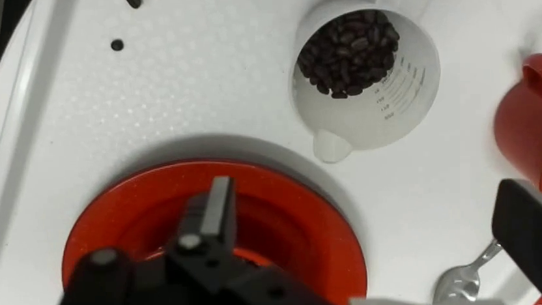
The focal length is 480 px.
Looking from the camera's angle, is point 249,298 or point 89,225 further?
point 89,225

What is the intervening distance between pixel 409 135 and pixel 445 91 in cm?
4.4

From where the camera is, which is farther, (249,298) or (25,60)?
(25,60)

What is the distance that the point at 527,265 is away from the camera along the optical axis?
5.57 inches

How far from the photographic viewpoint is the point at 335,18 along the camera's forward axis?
1.011ft

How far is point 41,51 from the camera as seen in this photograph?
32.7 cm

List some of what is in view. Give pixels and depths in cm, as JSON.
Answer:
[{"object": "spoon", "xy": [458, 284], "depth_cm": 44.5}, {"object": "jug", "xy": [370, 88], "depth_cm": 33.0}]

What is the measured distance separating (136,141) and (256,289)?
0.997 feet

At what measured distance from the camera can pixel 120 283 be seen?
0.323 ft

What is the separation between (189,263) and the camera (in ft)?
0.352

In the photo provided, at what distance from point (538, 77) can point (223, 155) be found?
239mm

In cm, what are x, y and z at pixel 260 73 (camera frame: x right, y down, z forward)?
(-0.7, -5.9, 35.3)

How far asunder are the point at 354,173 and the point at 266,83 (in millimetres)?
108

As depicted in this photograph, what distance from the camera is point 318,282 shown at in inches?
16.59

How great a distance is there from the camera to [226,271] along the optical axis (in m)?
0.104

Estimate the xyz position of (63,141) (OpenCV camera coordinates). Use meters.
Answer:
(-0.162, -0.009, 0.374)

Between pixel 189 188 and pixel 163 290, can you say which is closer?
pixel 163 290

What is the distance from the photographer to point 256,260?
1.223 feet
